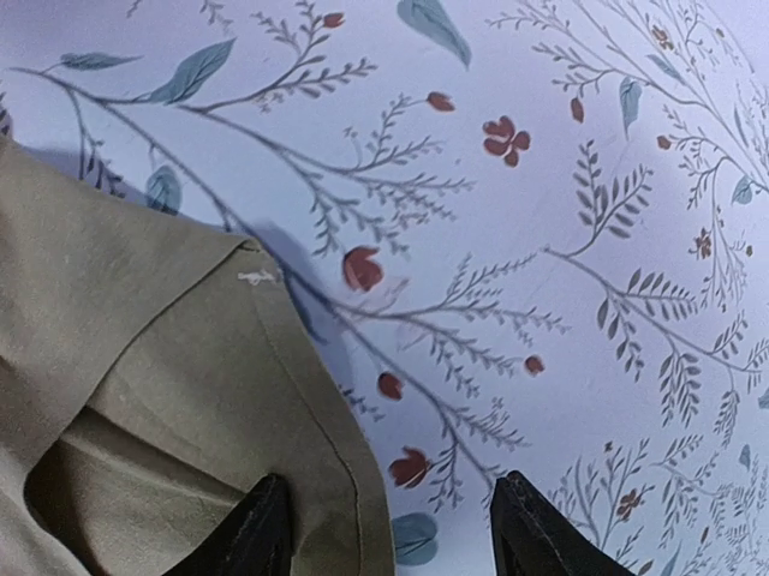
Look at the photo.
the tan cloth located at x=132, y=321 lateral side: left
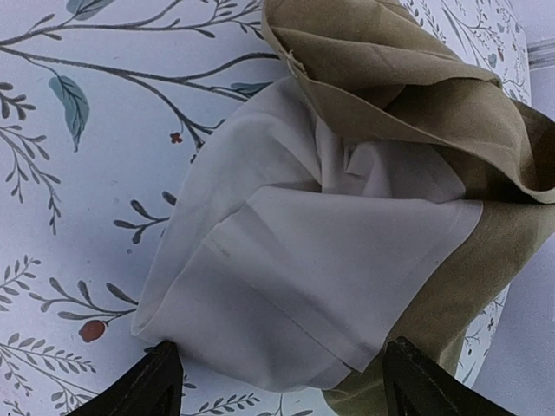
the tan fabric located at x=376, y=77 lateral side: right
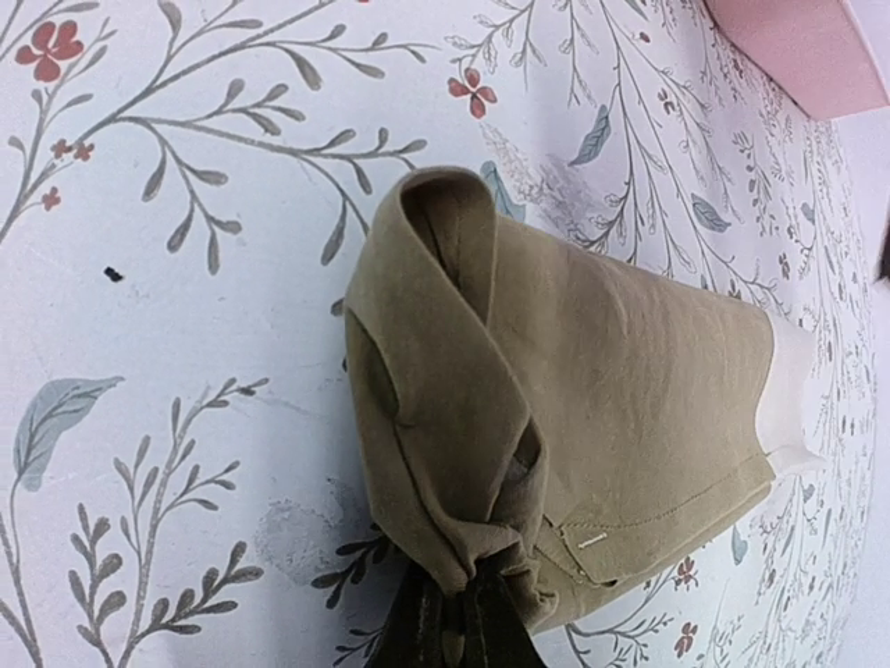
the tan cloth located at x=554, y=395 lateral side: right
